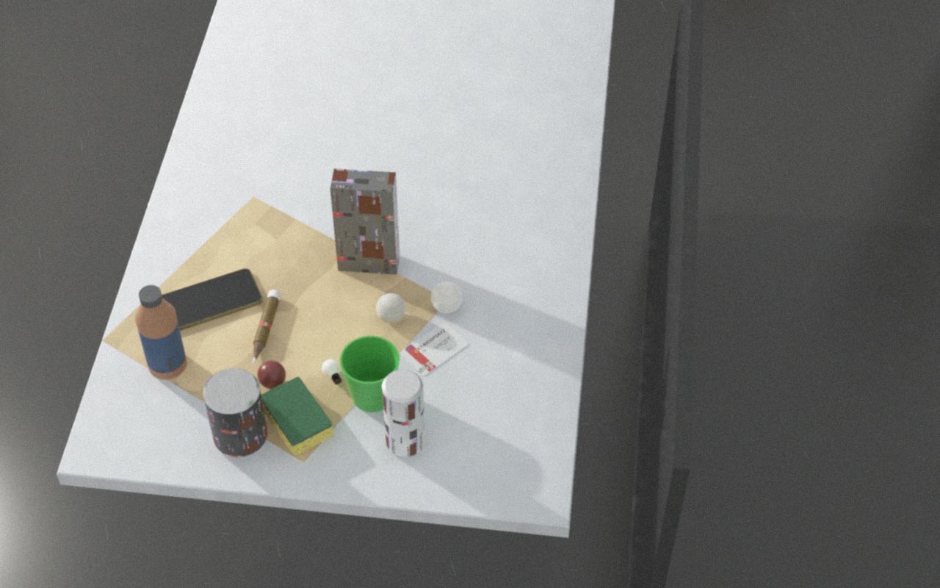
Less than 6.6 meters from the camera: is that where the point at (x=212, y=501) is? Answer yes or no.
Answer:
Yes.
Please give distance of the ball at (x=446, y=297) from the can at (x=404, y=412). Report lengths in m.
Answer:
0.26 meters.
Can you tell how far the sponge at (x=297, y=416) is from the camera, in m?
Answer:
2.05 meters.
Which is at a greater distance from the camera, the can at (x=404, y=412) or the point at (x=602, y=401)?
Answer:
The point at (x=602, y=401).
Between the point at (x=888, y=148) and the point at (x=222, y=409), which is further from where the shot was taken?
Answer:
The point at (x=888, y=148).
